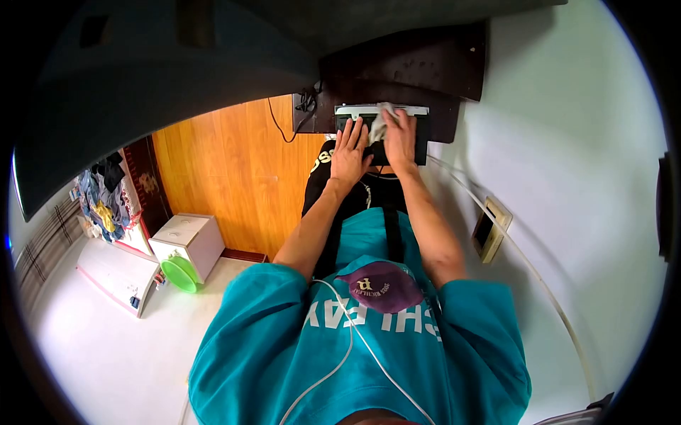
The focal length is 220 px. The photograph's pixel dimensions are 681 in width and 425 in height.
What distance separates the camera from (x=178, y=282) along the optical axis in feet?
4.220

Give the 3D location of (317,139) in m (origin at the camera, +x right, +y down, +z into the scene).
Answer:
(-0.144, -0.410, 1.240)

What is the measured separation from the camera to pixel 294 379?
0.170 metres

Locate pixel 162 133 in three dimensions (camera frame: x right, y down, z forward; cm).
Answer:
(-135.4, -56.5, 115.3)

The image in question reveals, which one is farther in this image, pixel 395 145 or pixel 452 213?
pixel 452 213

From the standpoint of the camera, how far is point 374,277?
0.985ft

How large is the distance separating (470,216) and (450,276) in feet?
0.954

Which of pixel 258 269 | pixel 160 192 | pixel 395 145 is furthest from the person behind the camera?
pixel 160 192

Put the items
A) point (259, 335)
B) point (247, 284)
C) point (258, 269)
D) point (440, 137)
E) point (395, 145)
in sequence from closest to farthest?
point (259, 335), point (247, 284), point (258, 269), point (395, 145), point (440, 137)

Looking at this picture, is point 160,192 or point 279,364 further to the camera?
point 160,192

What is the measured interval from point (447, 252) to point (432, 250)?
0.027 m

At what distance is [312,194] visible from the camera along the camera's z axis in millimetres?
573

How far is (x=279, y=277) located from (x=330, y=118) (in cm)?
44.0

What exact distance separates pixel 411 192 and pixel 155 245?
169.9 centimetres

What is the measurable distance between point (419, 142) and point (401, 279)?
1.338ft

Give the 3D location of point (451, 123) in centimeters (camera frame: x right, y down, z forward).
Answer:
(32.9, -25.2, 55.4)

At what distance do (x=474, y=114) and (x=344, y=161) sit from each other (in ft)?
1.264

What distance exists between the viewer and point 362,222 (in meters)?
0.472

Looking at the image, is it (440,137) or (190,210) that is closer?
(440,137)

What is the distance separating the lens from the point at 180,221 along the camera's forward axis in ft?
4.513

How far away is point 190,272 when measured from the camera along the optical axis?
1.164 m

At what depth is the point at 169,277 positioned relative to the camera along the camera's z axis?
4.142ft

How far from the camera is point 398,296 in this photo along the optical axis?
269mm
